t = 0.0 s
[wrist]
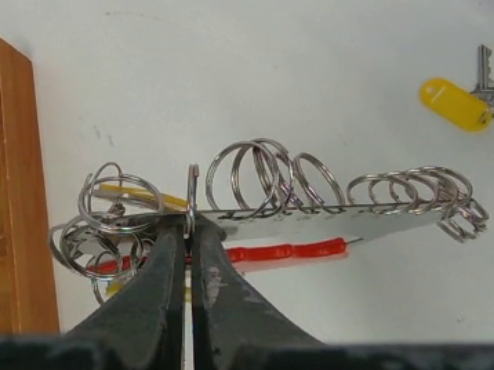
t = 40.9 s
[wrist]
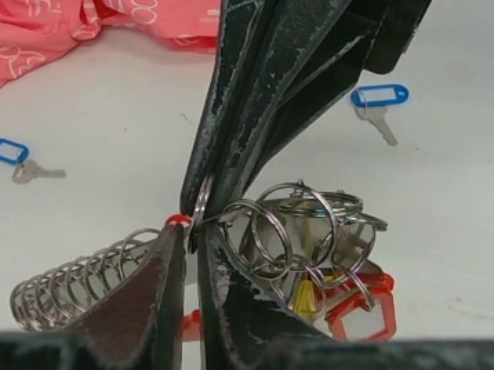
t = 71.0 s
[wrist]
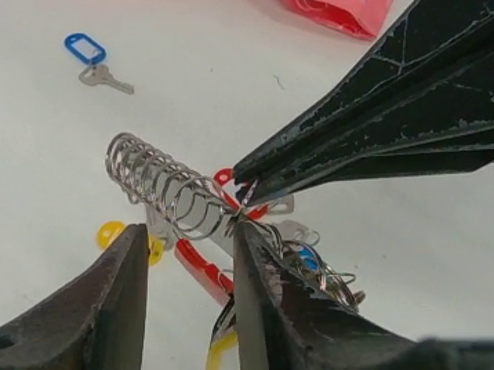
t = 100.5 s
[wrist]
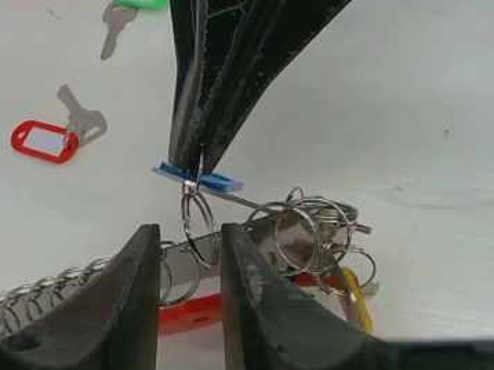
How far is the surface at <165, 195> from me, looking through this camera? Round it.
11 inches, roughly.
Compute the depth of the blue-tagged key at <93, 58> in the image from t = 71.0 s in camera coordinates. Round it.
About 18 inches.
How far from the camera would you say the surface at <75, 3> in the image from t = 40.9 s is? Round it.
Depth: 21 inches.
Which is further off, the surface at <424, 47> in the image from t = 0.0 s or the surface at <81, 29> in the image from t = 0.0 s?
The surface at <81, 29> in the image from t = 0.0 s, by depth.
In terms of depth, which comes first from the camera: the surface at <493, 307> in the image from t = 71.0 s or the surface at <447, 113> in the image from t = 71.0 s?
The surface at <447, 113> in the image from t = 71.0 s is the nearer one.
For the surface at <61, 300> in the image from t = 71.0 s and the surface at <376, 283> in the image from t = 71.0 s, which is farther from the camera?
The surface at <376, 283> in the image from t = 71.0 s lies farther out.
